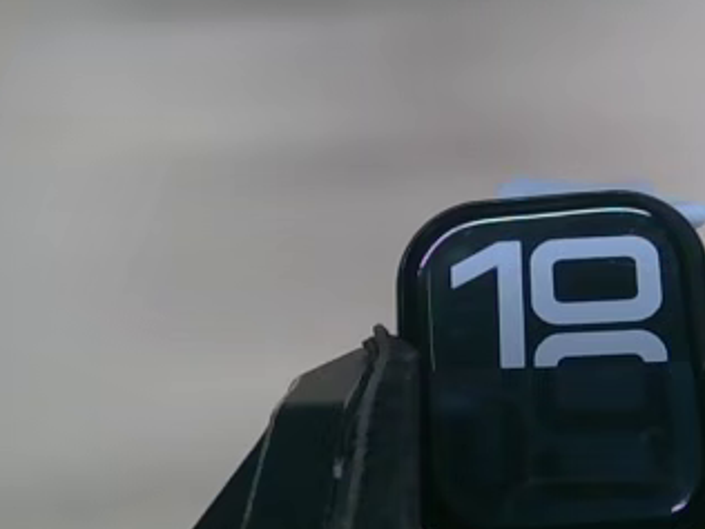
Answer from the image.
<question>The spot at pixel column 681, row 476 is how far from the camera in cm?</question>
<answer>8.6 cm</answer>
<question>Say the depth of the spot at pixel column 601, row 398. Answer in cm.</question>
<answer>9.0 cm</answer>
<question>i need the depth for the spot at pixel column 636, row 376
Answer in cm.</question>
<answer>9.1 cm</answer>
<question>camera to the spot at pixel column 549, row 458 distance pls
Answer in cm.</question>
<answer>8.9 cm</answer>
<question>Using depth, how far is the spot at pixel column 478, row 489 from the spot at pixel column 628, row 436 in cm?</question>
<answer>1.6 cm</answer>
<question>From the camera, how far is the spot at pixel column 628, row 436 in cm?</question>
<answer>8.8 cm</answer>
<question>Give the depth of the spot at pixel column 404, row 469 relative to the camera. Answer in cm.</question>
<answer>7.6 cm</answer>
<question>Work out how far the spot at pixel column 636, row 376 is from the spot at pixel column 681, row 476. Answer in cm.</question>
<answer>1.1 cm</answer>
